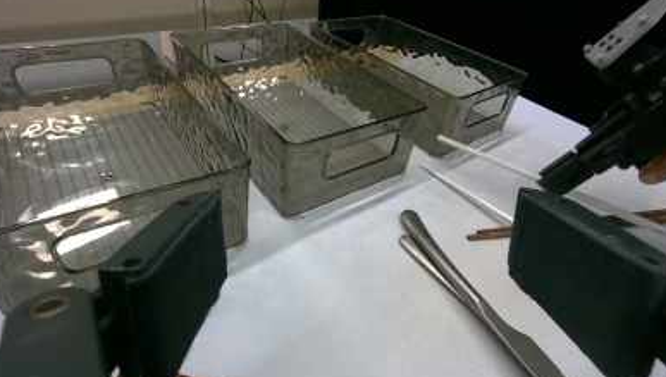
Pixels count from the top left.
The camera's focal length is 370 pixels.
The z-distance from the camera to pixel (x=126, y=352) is 6.6 centimetres.
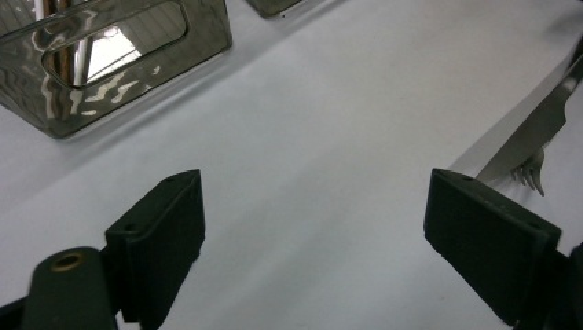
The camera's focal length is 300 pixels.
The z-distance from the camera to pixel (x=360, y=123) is 21.4 centimetres.
